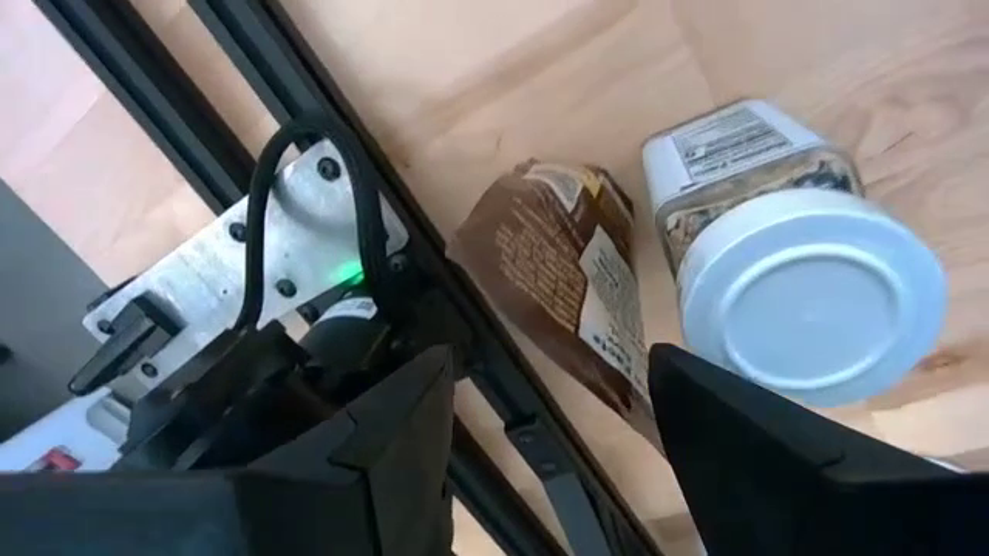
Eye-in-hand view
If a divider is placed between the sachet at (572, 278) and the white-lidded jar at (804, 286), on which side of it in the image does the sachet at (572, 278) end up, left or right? left
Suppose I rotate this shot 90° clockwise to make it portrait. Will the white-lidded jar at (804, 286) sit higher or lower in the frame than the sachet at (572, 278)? lower
